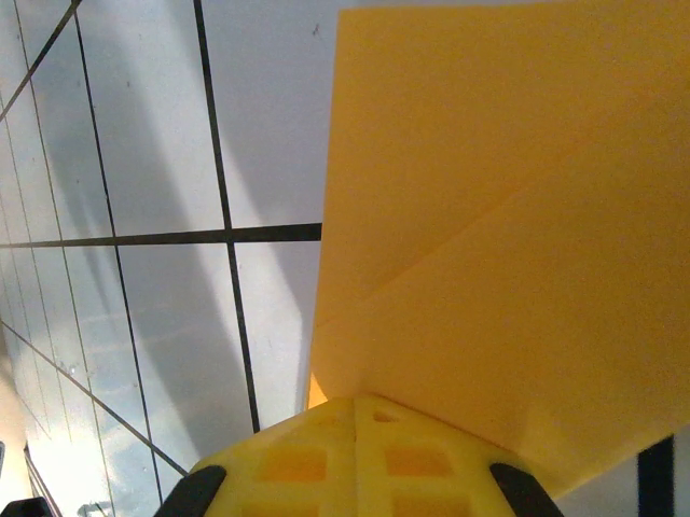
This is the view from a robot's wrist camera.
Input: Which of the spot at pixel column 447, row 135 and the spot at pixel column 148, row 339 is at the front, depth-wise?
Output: The spot at pixel column 447, row 135
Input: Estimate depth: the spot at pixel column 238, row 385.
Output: 0.133 m
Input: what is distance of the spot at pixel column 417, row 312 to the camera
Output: 0.075 m
